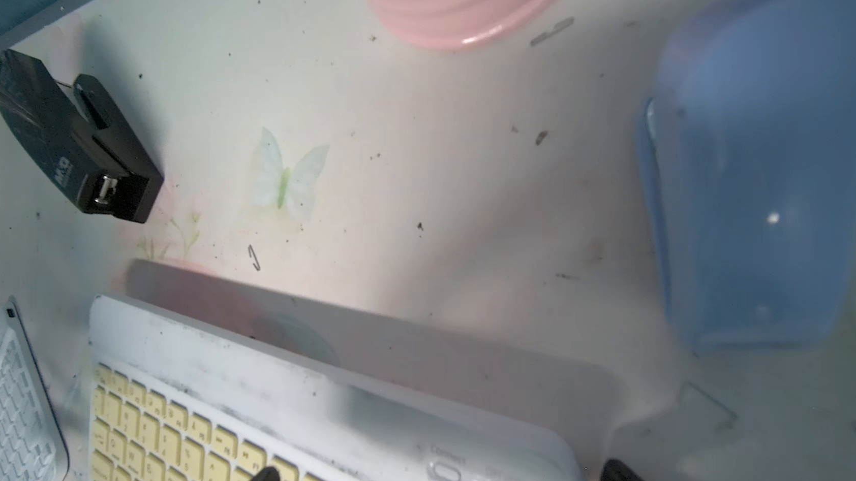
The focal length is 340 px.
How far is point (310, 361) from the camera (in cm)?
12.7
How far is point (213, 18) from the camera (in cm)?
17.1
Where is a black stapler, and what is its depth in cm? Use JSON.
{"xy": [77, 137], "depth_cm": 16.9}
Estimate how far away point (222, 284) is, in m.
0.169
